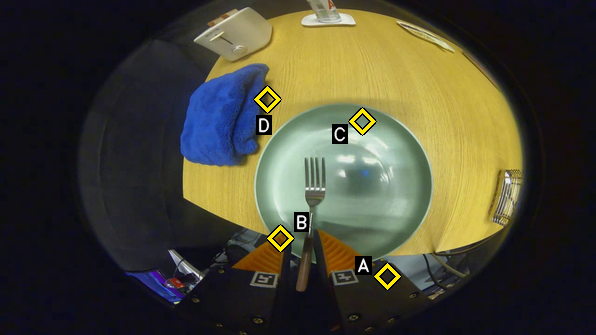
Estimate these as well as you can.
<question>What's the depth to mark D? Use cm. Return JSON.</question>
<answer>{"answer_cm": 21.8}</answer>
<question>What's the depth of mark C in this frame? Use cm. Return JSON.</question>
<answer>{"answer_cm": 15.3}</answer>
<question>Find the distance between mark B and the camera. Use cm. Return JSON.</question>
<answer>{"answer_cm": 12.5}</answer>
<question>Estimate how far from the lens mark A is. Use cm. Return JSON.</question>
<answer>{"answer_cm": 5.5}</answer>
